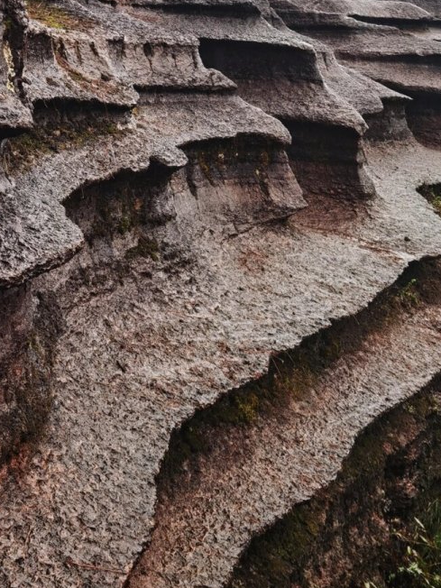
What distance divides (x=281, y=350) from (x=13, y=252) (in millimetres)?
1811

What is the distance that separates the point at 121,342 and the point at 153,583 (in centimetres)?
117

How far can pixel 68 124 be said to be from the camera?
414 cm

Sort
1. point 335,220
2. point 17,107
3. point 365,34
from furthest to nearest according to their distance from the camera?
point 365,34, point 335,220, point 17,107

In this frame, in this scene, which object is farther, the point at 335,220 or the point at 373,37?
the point at 373,37

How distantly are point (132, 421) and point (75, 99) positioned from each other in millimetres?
1831

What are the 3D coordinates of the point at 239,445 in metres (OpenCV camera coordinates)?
(0.08, 0.71, 3.81)

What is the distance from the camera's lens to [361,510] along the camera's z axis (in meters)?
4.63

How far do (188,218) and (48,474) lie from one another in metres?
2.43

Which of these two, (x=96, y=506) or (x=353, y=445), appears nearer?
(x=96, y=506)

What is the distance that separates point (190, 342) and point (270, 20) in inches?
184

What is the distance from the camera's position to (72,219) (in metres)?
3.90

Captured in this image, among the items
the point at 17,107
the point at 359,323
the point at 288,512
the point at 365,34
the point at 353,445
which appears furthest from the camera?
the point at 365,34

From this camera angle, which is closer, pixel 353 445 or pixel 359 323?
pixel 353 445

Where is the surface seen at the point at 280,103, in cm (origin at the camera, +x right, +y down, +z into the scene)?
(52, -164, 667)

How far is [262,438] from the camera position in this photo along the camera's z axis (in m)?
3.92

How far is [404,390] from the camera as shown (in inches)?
192

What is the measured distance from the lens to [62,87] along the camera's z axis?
412 centimetres

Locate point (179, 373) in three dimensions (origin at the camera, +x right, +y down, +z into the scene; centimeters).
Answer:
(-19, 37, 372)

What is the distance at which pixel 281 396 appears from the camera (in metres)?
4.22

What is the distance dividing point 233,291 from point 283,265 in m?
0.69

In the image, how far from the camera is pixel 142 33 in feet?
17.9

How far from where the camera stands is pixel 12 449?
113 inches
